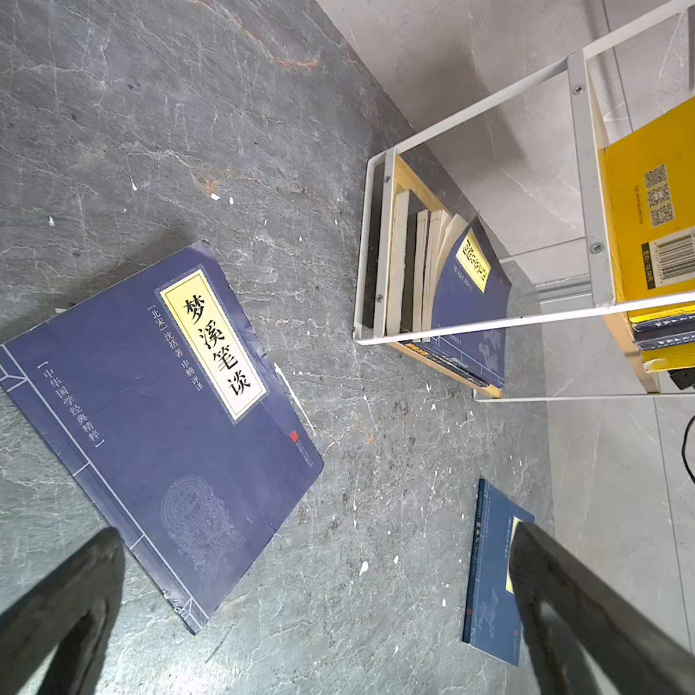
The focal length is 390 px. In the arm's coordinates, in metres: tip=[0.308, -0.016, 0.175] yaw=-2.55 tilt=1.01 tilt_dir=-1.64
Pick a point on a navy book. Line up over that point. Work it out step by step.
Navy book: at (143, 384)
Spot straight below the gripper: (315, 555)
Offset right in the picture ≈ 0.015 m, after correcting for the viewing angle (in raw pixels, the point is left of the landing spot)
Offset up in the picture ≈ 0.057 m
Picture right, in the arm's axes = (cos(yaw), sin(yaw)) = (cos(-2.55), sin(-2.55)) = (-0.830, -0.558)
Picture up, in the arm's axes = (-sin(yaw), cos(yaw)) = (0.558, -0.830)
Move = offset right * picture right + offset up * picture up = 0.015 * (-0.830, -0.558) + 0.057 * (0.558, -0.830) = (0.019, -0.056) m
Target = tip + move = (0.308, -0.016) + (0.019, -0.056) = (0.327, -0.072) m
Distance to move = sqrt(0.019^2 + (-0.056)^2) = 0.059 m
Lined up to begin with (within 0.02 m)? 0.059 >= 0.02, so no
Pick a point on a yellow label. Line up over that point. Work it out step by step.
Yellow label: at (190, 300)
Spot straight below the gripper: (315, 555)
Offset right in the picture ≈ 0.036 m, after correcting for the viewing angle (in raw pixels, the point is left of the landing spot)
Offset up in the picture ≈ 0.109 m
Picture right, in the arm's axes = (cos(yaw), sin(yaw)) = (cos(-2.55), sin(-2.55)) = (-0.830, -0.558)
Picture up, in the arm's axes = (-sin(yaw), cos(yaw)) = (0.558, -0.830)
Move = offset right * picture right + offset up * picture up = 0.036 * (-0.830, -0.558) + 0.109 * (0.558, -0.830) = (0.031, -0.111) m
Target = tip + move = (0.308, -0.016) + (0.031, -0.111) = (0.339, -0.127) m
Distance to move = sqrt(0.031^2 + (-0.111)^2) = 0.115 m
Lined up to begin with (within 0.02 m)? 0.115 >= 0.02, so no
